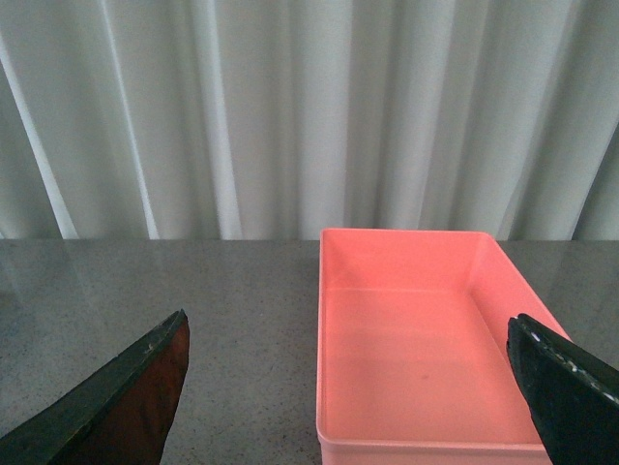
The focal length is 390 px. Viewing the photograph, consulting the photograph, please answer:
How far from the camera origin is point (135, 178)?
2.286 feet

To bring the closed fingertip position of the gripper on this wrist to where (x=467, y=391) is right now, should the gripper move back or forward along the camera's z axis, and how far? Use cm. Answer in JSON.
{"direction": "forward", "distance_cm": 33.7}

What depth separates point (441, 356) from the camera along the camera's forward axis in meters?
0.484

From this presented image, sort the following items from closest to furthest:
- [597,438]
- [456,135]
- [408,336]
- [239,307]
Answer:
[597,438] → [408,336] → [239,307] → [456,135]

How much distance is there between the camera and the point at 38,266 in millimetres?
657

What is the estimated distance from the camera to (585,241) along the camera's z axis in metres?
0.753

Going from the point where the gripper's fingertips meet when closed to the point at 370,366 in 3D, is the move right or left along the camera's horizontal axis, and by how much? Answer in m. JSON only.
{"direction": "right", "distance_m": 0.067}

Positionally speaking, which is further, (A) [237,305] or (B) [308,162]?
(B) [308,162]

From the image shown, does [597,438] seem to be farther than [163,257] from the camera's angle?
No

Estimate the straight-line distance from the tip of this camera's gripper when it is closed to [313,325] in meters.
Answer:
0.453

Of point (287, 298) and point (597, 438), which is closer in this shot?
point (597, 438)

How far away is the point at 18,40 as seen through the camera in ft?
1.857

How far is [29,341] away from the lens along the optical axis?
505 mm

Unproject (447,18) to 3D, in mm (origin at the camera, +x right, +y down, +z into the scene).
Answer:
(194, -307, 537)

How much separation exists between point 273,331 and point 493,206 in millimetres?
457

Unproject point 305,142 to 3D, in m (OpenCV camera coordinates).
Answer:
(-0.008, -0.163, 0.666)

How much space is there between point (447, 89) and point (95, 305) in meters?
0.633

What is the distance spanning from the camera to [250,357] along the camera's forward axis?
1.596ft

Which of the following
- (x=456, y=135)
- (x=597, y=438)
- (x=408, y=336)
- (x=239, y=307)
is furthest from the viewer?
(x=456, y=135)

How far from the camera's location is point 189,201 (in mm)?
745

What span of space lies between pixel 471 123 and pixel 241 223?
44.4 cm

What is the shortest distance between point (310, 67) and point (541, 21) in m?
0.335

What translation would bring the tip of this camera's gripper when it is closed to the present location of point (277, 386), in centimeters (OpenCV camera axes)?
(-4.6, 15.2, 34.9)

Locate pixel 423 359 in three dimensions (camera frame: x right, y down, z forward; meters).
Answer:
(0.141, 0.153, 0.478)

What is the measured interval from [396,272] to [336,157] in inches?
8.82

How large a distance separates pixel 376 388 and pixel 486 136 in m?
0.463

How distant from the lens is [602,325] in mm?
540
